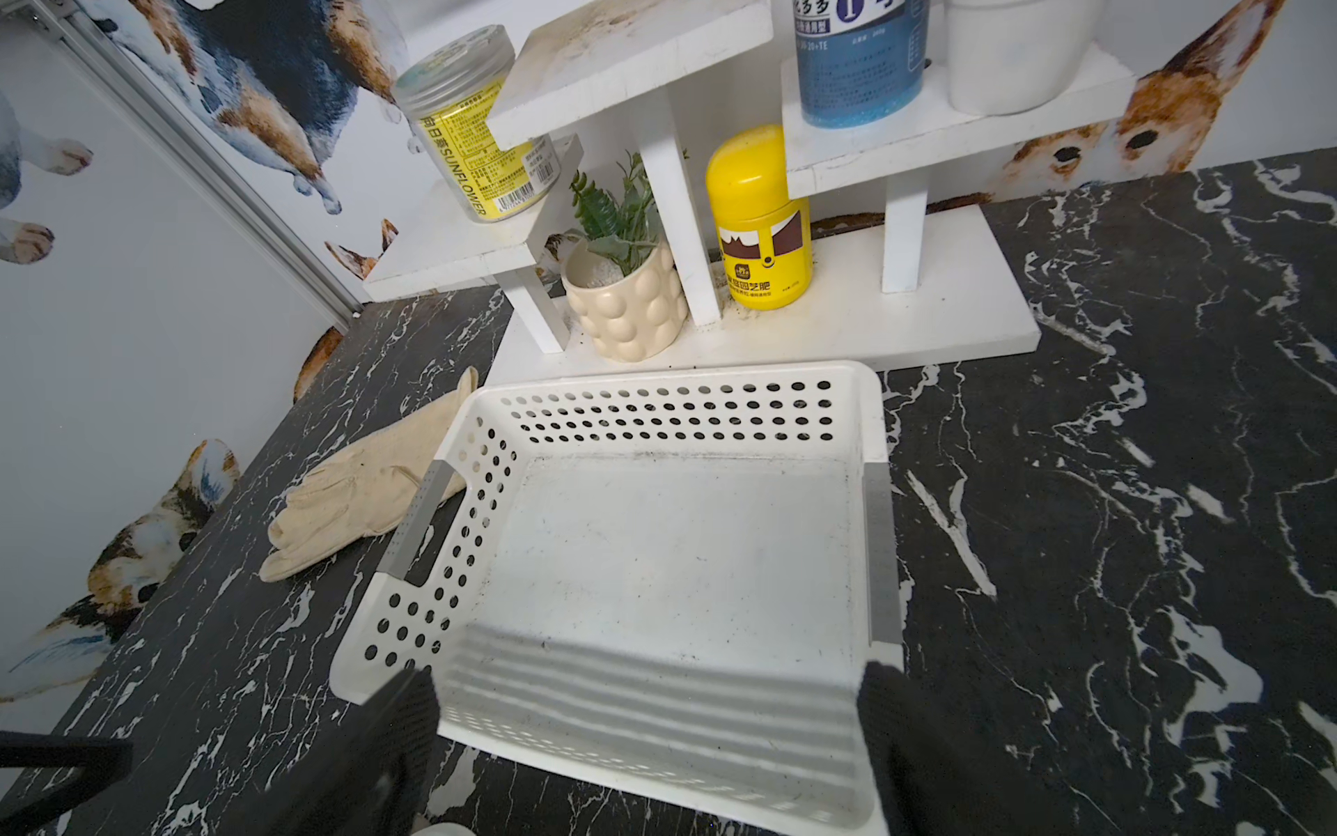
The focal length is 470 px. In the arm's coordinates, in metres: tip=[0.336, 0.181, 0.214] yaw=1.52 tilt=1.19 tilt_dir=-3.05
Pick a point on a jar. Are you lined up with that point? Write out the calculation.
Jar: at (448, 88)
Spot straight below the gripper: (779, 790)
Offset right in the image: about -0.118 m
Offset up in the image: about 0.314 m
Image right, in the arm's axes = (cos(yaw), sin(yaw)) = (cos(1.52), sin(1.52)) = (0.051, 0.999)
Image up, in the arm's axes = (-sin(yaw), cos(yaw)) = (-0.999, 0.051)
Move = offset right * image right + offset up * image up = -0.118 * (0.051, 0.999) + 0.314 * (-0.999, 0.051) = (-0.320, -0.102) m
Goal = tip + move = (0.336, 0.181) + (-0.320, -0.102) = (0.016, 0.079) m
Length of the move = sqrt((-0.320)^2 + (-0.102)^2) = 0.336 m
Lined up (within 0.02 m)? 0.336 >= 0.02, so no
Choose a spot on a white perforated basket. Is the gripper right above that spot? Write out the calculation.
White perforated basket: at (634, 622)
Spot straight below the gripper: (779, 790)
Offset right in the image: about -0.079 m
Offset up in the image: about 0.085 m
Image right, in the arm's axes = (cos(yaw), sin(yaw)) = (cos(1.52), sin(1.52)) = (0.051, 0.999)
Image up, in the arm's axes = (-sin(yaw), cos(yaw)) = (-0.999, 0.051)
Move = offset right * image right + offset up * image up = -0.079 * (0.051, 0.999) + 0.085 * (-0.999, 0.051) = (-0.089, -0.075) m
Goal = tip + move = (0.336, 0.181) + (-0.089, -0.075) = (0.247, 0.106) m
Length of the move = sqrt((-0.089)^2 + (-0.075)^2) = 0.116 m
Lined up (within 0.02 m)? 0.116 >= 0.02, so no
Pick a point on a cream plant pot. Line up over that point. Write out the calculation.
Cream plant pot: at (634, 311)
Spot straight below the gripper: (779, 790)
Offset right in the image: about -0.058 m
Offset up in the image: about 0.293 m
Image right, in the arm's axes = (cos(yaw), sin(yaw)) = (cos(1.52), sin(1.52)) = (0.051, 0.999)
Image up, in the arm's axes = (-sin(yaw), cos(yaw)) = (-0.999, 0.051)
Move = offset right * image right + offset up * image up = -0.058 * (0.051, 0.999) + 0.293 * (-0.999, 0.051) = (-0.296, -0.043) m
Goal = tip + move = (0.336, 0.181) + (-0.296, -0.043) = (0.040, 0.138) m
Length of the move = sqrt((-0.296)^2 + (-0.043)^2) = 0.299 m
Lined up already (within 0.02 m)? 0.299 >= 0.02, so no
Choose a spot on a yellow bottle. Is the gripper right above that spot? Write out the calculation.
Yellow bottle: at (763, 224)
Spot straight below the gripper: (779, 790)
Offset right in the image: about 0.055 m (as if seen from straight overhead; perspective puts the point's pixel left of the landing spot)
Offset up in the image: about 0.305 m
Image right, in the arm's axes = (cos(yaw), sin(yaw)) = (cos(1.52), sin(1.52)) = (0.051, 0.999)
Image up, in the arm's axes = (-sin(yaw), cos(yaw)) = (-0.999, 0.051)
Move = offset right * image right + offset up * image up = 0.055 * (0.051, 0.999) + 0.305 * (-0.999, 0.051) = (-0.302, 0.071) m
Goal = tip + move = (0.336, 0.181) + (-0.302, 0.071) = (0.034, 0.252) m
Length of the move = sqrt((-0.302)^2 + 0.071^2) = 0.310 m
Lined up (within 0.02 m)? 0.310 >= 0.02, so no
